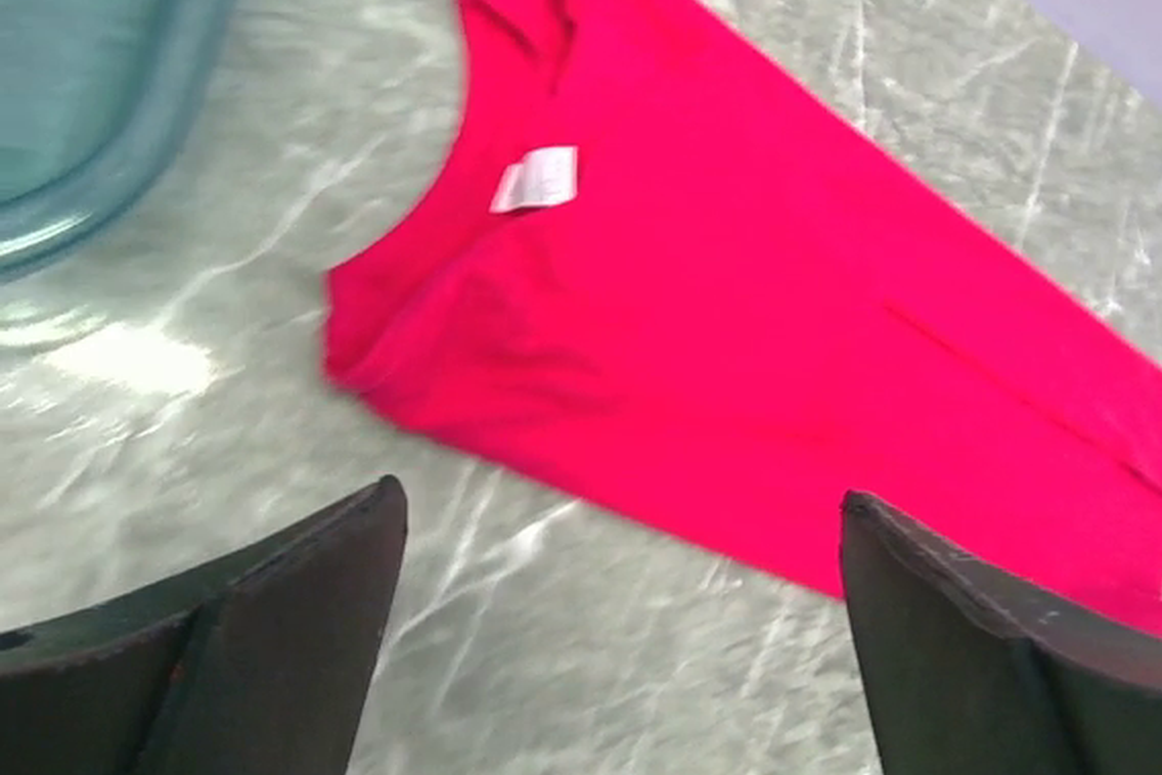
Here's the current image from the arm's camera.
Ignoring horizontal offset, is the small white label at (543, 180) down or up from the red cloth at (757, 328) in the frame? up
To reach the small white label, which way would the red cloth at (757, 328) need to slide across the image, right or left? left
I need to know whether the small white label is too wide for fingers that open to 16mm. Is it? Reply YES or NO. YES.
